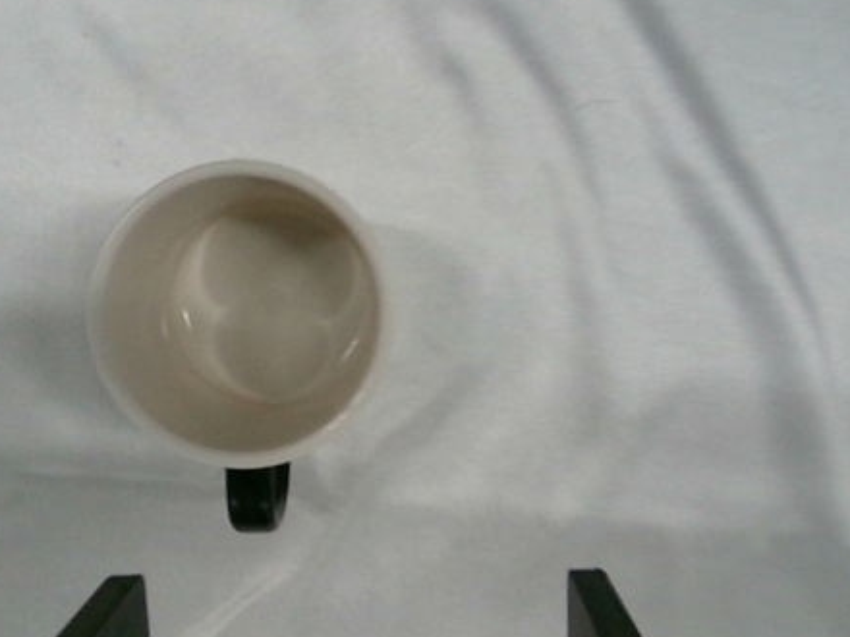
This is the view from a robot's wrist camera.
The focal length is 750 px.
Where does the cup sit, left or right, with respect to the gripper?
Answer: Left
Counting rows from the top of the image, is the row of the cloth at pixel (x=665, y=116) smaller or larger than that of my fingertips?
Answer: Smaller
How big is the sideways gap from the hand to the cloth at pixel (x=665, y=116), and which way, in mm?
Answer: 121 mm right
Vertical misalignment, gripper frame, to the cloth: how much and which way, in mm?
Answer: 125 mm up
